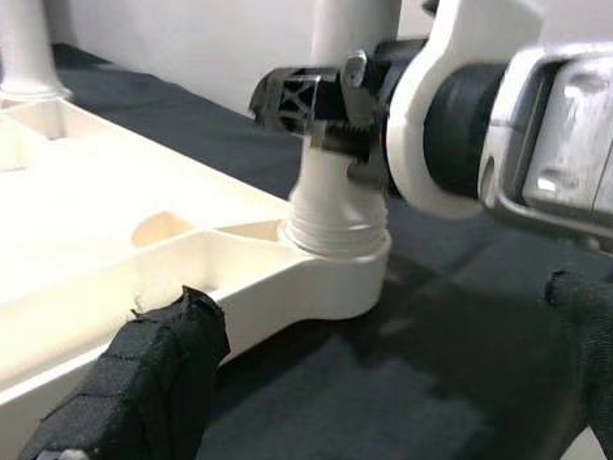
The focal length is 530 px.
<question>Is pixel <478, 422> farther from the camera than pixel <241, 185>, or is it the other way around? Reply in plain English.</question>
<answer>Farther: pixel <241, 185></answer>
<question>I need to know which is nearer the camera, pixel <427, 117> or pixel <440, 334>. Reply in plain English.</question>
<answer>Pixel <427, 117> is nearer the lens.</answer>
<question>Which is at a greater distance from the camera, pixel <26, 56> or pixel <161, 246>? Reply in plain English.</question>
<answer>Pixel <26, 56>, by depth.</answer>
